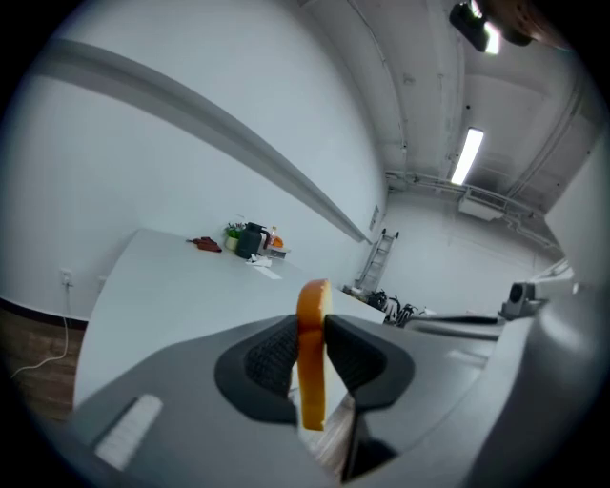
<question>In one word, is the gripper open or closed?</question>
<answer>Closed</answer>
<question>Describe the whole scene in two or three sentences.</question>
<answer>A wide fisheye view shows a room with white walls, a high ceiling with exposed pipes and a lit strip light. A white table stretches ahead with a small cluster of items near its far edge, and a ladder leans by the far wall. In the foreground, dark gripper fingers surround an upright orange-yellow piece.</answer>
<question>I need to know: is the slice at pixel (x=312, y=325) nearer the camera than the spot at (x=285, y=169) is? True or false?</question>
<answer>True.</answer>
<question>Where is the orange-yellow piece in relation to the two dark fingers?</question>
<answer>Between them</answer>
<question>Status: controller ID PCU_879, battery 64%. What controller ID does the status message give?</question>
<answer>PCU_879</answer>
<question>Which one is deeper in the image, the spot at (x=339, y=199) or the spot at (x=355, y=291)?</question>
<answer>The spot at (x=355, y=291).</answer>
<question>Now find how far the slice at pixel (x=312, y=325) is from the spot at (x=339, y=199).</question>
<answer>Approximately 1.650m.</answer>
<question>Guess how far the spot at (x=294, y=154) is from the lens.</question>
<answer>Approximately 0.947m.</answer>
